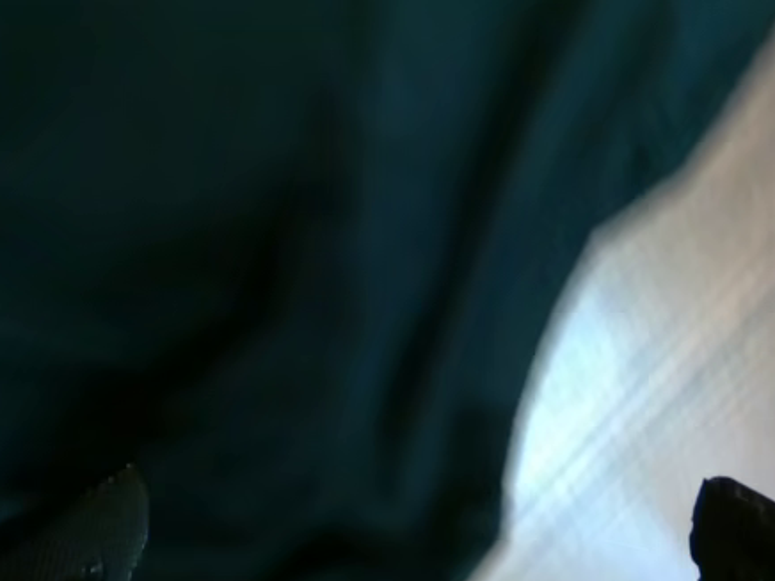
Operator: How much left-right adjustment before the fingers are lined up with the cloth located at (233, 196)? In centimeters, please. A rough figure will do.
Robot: Left by 6 cm.
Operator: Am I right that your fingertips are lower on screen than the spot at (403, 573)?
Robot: No.
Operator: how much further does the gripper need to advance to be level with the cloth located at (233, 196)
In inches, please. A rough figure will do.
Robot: ~5 in.
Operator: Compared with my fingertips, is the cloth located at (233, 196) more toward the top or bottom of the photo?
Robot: Top.
